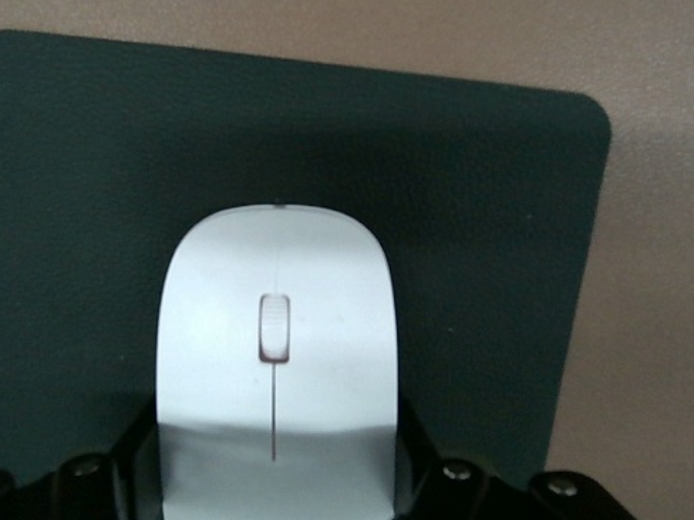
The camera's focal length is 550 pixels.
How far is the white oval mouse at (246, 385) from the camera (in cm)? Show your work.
Actual size ≈ 5.9 cm
Opposite edges: (157, 385), (397, 385)
Size in the image = 397 − 157 = 240 px
Distance from the camera = focal length × actual size / size in the image = 550 × 5.9 / 240 = 13.5 cm
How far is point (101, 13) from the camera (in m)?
0.137
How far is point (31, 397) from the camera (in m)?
0.152
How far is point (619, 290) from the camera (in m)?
0.155
